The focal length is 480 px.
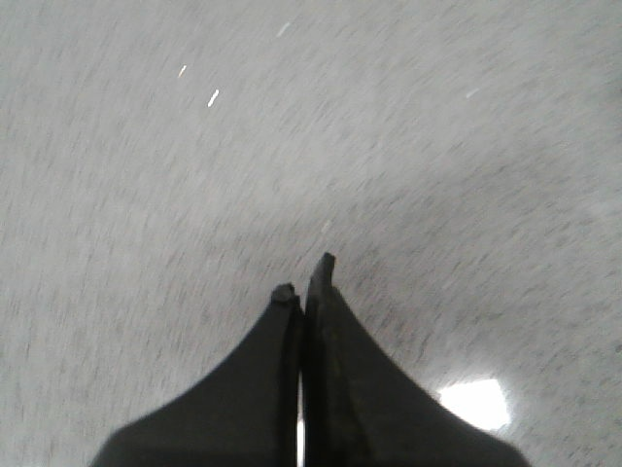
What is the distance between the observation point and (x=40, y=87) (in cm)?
41.7

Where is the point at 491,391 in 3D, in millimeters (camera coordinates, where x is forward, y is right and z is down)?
(307, 115, 115)

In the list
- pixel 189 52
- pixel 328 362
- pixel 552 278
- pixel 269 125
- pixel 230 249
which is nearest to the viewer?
pixel 328 362

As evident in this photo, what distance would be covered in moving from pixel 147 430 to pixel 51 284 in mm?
358

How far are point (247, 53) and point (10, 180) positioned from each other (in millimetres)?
222

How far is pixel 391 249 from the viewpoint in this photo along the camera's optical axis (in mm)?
339

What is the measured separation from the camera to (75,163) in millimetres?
392

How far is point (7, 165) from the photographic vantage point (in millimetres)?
400

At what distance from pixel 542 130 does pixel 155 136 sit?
296mm

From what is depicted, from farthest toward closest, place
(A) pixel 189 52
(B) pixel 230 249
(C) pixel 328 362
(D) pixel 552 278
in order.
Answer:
(A) pixel 189 52 → (B) pixel 230 249 → (D) pixel 552 278 → (C) pixel 328 362

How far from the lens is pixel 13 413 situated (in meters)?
0.345

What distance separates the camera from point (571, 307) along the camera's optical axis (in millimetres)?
313

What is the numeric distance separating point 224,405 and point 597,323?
0.314m

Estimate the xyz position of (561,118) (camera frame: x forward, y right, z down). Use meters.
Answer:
(0.348, 0.180, -0.068)

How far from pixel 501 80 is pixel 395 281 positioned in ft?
0.567

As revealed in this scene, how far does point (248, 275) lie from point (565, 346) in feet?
0.709

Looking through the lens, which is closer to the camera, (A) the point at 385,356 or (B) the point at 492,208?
(A) the point at 385,356

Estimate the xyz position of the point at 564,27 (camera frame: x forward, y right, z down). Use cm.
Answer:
(36.6, 19.2, -14.0)

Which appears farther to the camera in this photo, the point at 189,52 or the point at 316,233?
the point at 189,52

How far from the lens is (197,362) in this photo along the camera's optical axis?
337 mm

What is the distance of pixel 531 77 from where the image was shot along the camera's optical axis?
0.359 meters

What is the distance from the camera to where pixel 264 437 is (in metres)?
0.058

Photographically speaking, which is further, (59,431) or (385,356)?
(59,431)
